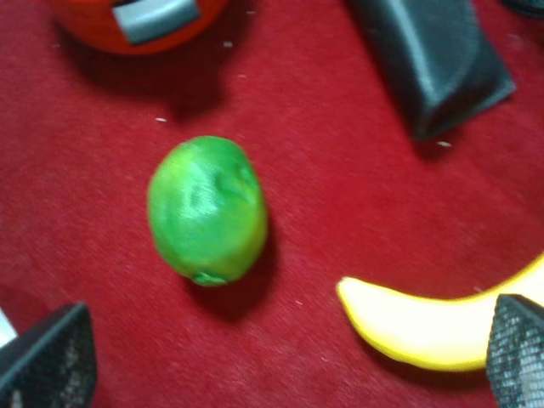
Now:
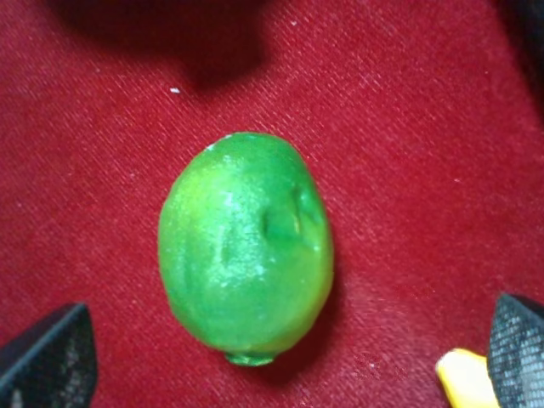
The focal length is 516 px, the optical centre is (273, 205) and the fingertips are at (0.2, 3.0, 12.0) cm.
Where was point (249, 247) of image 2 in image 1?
[207, 194]
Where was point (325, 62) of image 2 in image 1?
[264, 100]
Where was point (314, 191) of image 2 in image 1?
[252, 171]
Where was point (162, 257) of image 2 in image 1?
[151, 208]
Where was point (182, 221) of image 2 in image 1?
[164, 184]
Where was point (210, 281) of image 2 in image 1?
[182, 216]
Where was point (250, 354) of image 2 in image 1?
[209, 271]
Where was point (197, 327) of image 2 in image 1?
[173, 251]
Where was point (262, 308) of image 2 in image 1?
[215, 234]
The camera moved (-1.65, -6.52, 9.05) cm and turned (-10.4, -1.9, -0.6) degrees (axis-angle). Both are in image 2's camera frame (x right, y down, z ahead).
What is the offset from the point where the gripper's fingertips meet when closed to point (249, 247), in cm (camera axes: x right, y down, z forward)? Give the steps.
Match in image 1: (207, 194)
Lens distortion: small
With the camera's turn undone = (207, 194) rotated by (10.4, 1.9, 0.6) degrees = (224, 98)
Shift in y = 98 - 247 = -149 px
Pixels from centre = 98 - 205 = -107 px
Depth = (focal length * move down - pixels from centre * move ahead) / shift = (516 * (-6.52) - (-107) * 9.05) / (-149) = (-3364.32 - (-968.35)) / (-149) = -2395.97 / (-149) = 16.1 cm
Right of the camera = (x - centre x) * depth / focal length = (249 - 273) * 16.1 / 516 = -0.7 cm
Down from the camera = (y - centre y) * depth / focal length = (247 - 205) * 16.1 / 516 = 1.3 cm
Offset = (right, down, depth) - fingertips = (-0.7, 1.3, 16.1) - (0.2, 3.0, 12.0) = (-0.9, -1.7, 4.1) cm
Between the fingers? no
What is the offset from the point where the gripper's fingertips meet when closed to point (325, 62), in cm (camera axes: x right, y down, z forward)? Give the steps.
Match in image 1: (264, 100)
Lens distortion: small
With the camera's turn undone = (264, 100) rotated by (10.4, 1.9, 0.6) degrees = (283, -2)
Shift in y = -2 - 62 = -64 px
Pixels from centre = -2 - 205 = -207 px
Depth = (focal length * move down - pixels from centre * move ahead) / shift = (516 * (-6.52) - (-207) * 9.05) / (-64) = (-3364.32 - (-1873.35)) / (-64) = -1490.97 / (-64) = 23.3 cm
Right of the camera = (x - centre x) * depth / focal length = (325 - 273) * 23.3 / 516 = 2.3 cm
Down from the camera = (y - centre y) * depth / focal length = (62 - 205) * 23.3 / 516 = -6.5 cm
Offset = (right, down, depth) - fingertips = (2.3, -6.5, 23.3) - (0.2, 3.0, 12.0) = (2.1, -9.5, 11.3) cm
Between the fingers? no
